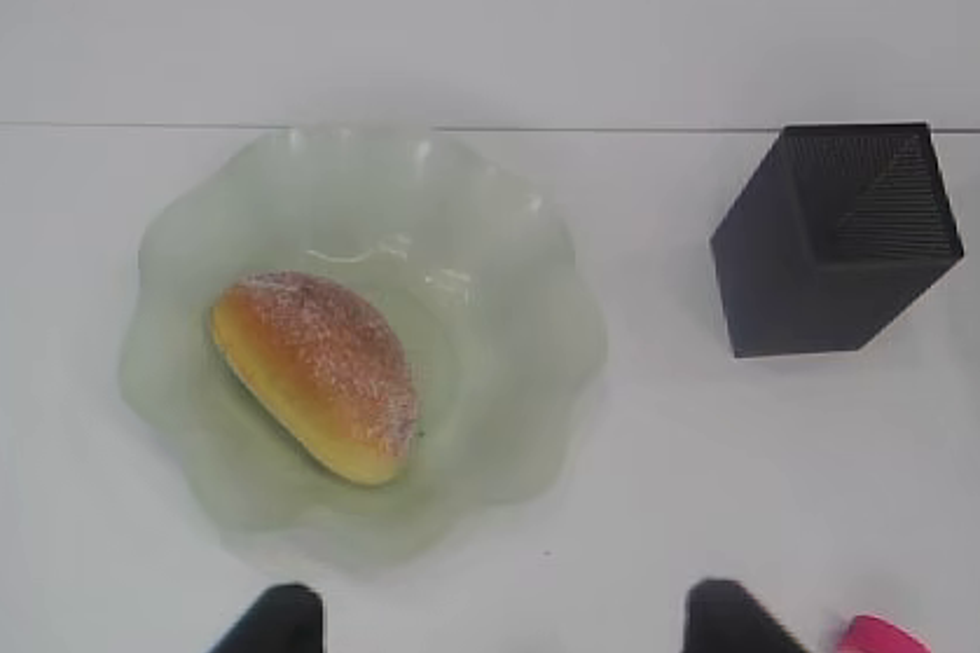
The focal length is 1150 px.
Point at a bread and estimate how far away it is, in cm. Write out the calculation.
Position in the image: (302, 340)
Opposite edges: (242, 281), (407, 446)
Size in pixels = √((407 − 242)² + (446 − 281)²) = 233 px
True size ≈ 10.8 cm
Depth = focal length × true size / size in pixels = 1150 × 10.8 / 233 = 53.3 cm
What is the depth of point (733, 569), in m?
0.56
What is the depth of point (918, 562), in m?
0.57
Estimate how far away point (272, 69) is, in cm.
63.7
